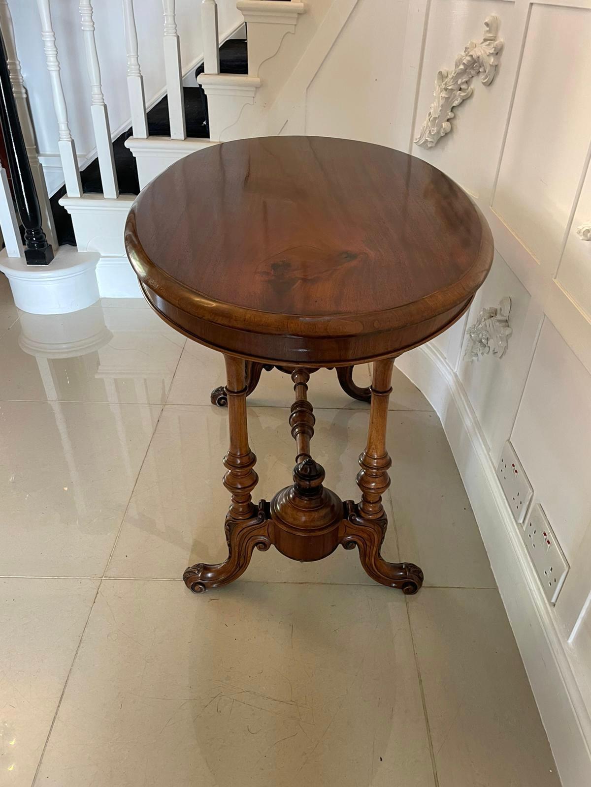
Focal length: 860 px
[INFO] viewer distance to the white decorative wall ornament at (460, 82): 158 centimetres
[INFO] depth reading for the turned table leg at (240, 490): 138 centimetres
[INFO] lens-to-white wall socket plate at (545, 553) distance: 135 centimetres
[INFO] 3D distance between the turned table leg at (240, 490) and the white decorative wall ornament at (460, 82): 85 centimetres
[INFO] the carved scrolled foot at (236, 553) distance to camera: 146 centimetres
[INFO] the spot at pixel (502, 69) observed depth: 147 centimetres
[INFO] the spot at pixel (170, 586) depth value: 152 centimetres
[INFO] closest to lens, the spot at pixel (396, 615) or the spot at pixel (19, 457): the spot at pixel (396, 615)
